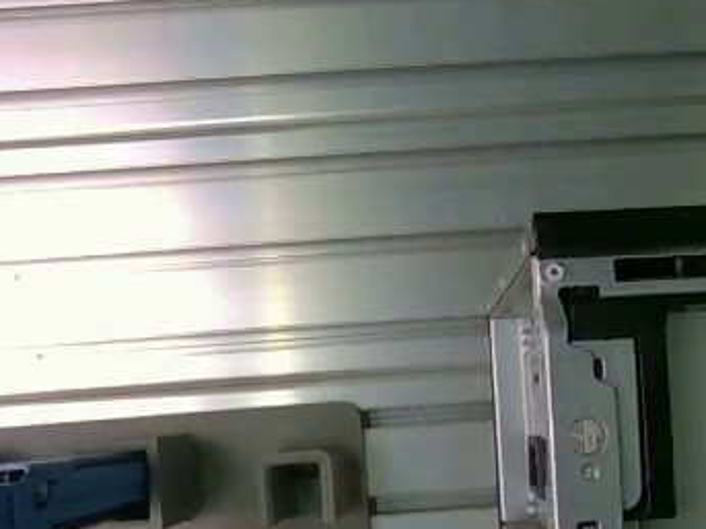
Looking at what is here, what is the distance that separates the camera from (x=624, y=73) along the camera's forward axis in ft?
1.264

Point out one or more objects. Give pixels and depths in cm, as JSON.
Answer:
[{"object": "disk", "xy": [29, 501], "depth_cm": 24.1}]

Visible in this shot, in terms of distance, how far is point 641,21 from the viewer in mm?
389

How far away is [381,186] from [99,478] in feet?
0.587

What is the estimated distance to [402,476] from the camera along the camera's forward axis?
0.364 meters

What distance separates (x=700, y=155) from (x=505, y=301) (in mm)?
132

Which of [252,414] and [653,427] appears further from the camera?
[252,414]

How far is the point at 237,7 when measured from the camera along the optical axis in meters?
0.409

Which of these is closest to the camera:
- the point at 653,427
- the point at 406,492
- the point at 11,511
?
the point at 653,427

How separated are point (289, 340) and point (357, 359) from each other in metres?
0.032

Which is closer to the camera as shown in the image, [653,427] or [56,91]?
[653,427]

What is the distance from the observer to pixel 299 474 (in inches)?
13.73

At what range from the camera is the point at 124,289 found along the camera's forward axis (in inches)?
15.44

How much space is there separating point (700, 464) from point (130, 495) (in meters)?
0.217

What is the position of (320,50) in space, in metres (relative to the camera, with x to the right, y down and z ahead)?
(-0.014, -0.099, 0.402)

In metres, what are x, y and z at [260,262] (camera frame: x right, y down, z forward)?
(-0.042, 0.000, 0.388)

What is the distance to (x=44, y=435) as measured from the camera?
1.256ft

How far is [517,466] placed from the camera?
346 millimetres
